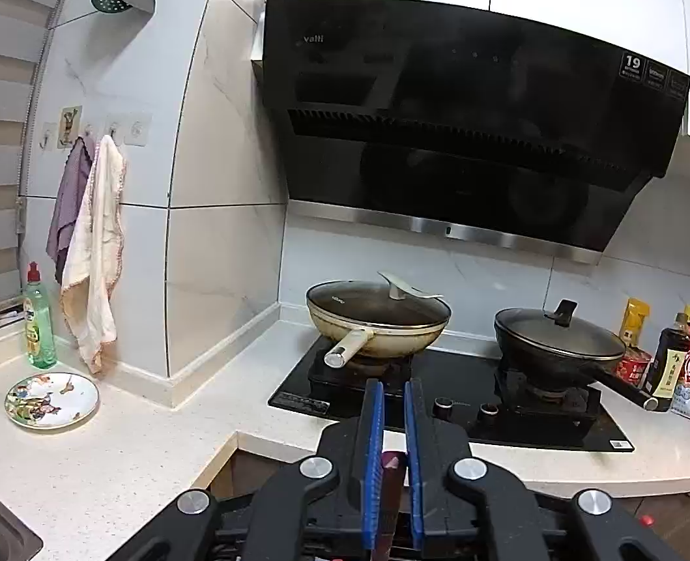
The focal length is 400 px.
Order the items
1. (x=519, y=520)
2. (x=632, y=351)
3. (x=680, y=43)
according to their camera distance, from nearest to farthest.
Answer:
(x=519, y=520) < (x=680, y=43) < (x=632, y=351)

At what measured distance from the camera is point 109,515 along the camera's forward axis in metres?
0.39

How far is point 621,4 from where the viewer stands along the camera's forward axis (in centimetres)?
52.7

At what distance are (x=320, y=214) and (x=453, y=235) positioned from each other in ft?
1.19

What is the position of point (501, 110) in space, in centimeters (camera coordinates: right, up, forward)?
(29.4, 33.2, 68.2)

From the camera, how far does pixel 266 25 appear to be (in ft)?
2.26

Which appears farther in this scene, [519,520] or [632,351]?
[632,351]

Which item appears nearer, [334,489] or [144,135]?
[334,489]

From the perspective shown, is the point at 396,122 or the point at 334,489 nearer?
the point at 334,489

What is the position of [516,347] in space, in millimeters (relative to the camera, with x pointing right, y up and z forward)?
(353, -140, 770)

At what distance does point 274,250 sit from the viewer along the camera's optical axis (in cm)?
113.1

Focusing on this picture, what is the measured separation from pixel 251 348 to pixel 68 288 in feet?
1.63

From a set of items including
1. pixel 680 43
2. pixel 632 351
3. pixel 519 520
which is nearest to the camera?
pixel 519 520

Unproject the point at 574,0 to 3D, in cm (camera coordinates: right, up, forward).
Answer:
(43.2, 56.3, 55.3)

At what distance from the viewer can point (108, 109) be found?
1.951 feet

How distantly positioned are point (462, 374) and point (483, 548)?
95.2cm

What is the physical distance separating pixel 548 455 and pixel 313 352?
0.60m

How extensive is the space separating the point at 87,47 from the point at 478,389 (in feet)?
3.78

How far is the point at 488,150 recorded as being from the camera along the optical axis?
32.95 inches

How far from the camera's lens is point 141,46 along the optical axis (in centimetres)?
56.2

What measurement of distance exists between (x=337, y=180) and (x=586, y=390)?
2.605 feet

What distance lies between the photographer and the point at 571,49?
0.57 m

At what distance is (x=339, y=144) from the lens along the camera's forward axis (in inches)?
36.38
